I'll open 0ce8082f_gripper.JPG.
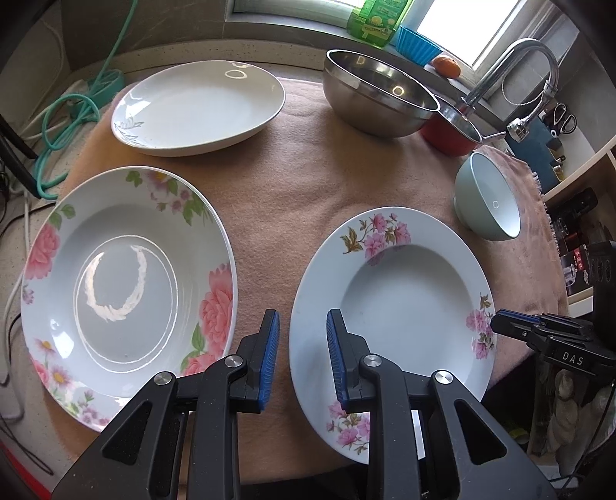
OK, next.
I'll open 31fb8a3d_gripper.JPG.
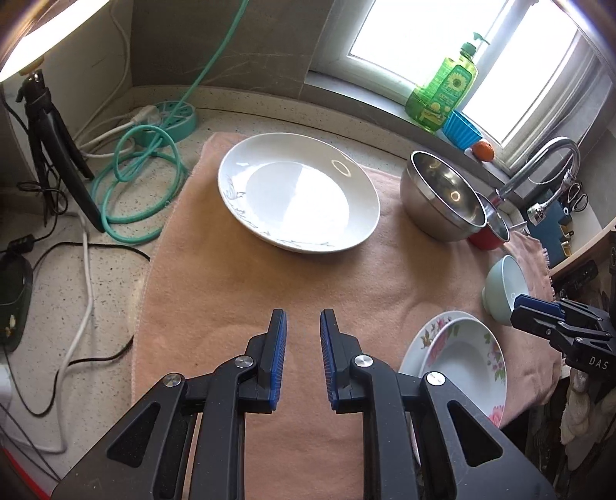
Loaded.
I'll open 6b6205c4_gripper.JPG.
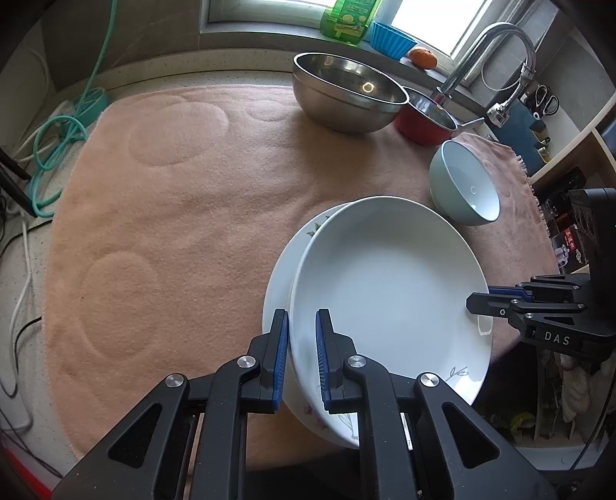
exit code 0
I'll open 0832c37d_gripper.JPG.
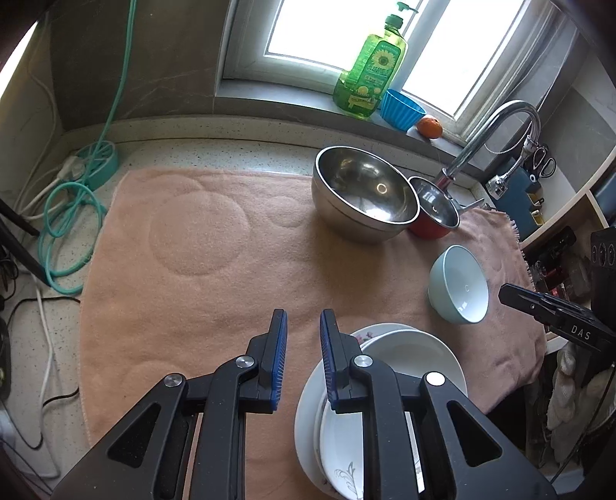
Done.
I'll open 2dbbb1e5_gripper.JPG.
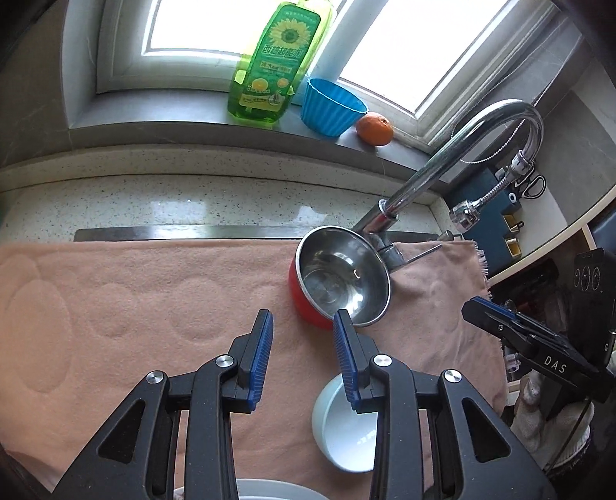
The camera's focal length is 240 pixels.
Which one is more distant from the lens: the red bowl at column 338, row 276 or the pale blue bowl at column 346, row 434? the red bowl
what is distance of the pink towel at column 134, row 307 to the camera 17.8 centimetres
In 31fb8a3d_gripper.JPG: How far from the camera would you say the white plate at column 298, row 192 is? 26.9 centimetres
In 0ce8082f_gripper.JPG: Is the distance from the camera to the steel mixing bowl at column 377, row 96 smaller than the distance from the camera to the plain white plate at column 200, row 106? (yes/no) yes
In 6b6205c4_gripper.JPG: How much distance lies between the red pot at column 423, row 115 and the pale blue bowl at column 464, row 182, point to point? 10.5 centimetres
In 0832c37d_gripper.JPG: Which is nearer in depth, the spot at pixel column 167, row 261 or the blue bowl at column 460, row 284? the spot at pixel column 167, row 261
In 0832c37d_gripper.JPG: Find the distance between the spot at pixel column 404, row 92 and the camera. 51.7 centimetres
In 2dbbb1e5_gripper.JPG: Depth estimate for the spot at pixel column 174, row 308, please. 19.7 centimetres
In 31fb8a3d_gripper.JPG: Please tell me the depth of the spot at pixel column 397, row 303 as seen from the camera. 23.7 centimetres
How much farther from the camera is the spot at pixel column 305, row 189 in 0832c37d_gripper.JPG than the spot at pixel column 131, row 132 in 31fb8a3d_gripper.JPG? 14.5 centimetres
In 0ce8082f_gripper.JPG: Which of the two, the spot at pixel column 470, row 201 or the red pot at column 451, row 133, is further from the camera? the red pot at column 451, row 133
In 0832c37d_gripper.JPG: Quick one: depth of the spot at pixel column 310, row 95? 42.2 centimetres
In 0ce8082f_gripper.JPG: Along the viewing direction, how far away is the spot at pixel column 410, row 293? 17.7 centimetres
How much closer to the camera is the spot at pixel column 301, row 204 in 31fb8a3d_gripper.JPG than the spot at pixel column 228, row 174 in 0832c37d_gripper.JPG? 4.6 centimetres
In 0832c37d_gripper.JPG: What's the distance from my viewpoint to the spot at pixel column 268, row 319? 22.7 centimetres
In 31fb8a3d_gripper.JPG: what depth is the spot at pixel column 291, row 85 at 35.4 centimetres
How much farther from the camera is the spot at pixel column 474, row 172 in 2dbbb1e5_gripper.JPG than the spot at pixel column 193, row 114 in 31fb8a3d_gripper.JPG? 16.6 centimetres
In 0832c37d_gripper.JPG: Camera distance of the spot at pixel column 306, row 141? 44.0 centimetres
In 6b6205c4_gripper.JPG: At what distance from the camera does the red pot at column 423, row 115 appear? 24.3 centimetres
